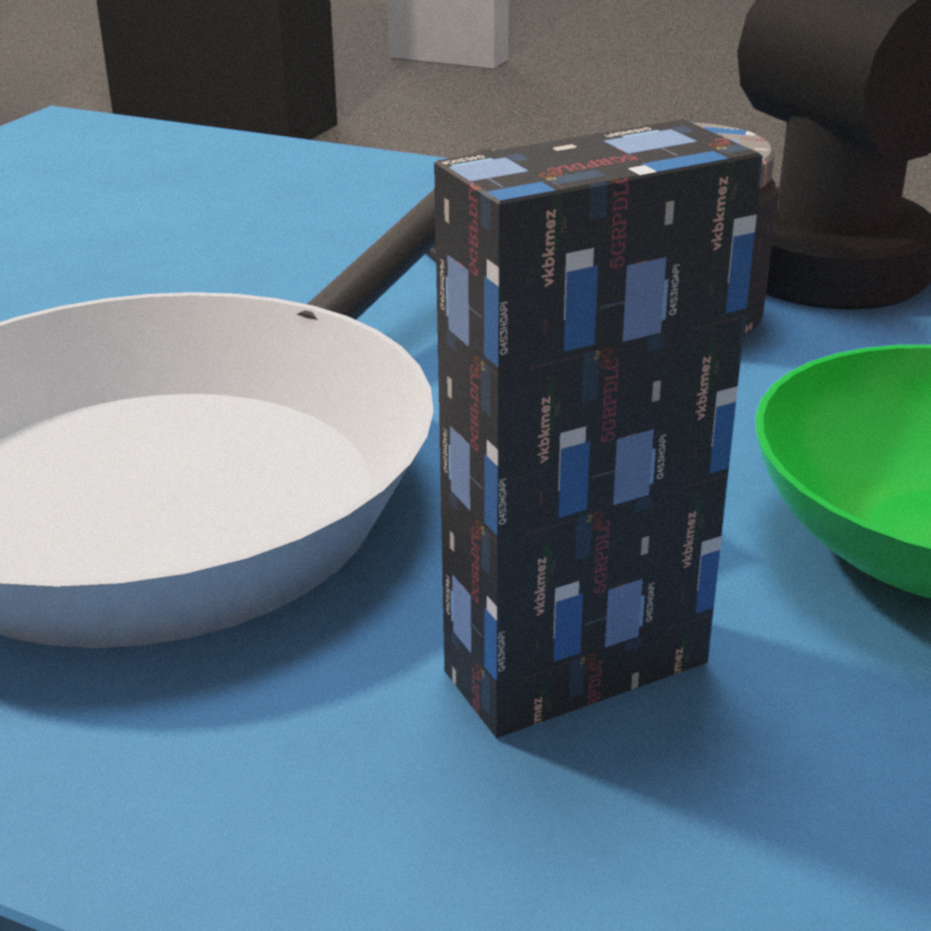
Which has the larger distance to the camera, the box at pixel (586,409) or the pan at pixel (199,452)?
The pan.

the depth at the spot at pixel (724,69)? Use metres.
3.776 m.

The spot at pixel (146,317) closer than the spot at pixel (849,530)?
No.

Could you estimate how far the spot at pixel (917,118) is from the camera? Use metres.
0.691 m.

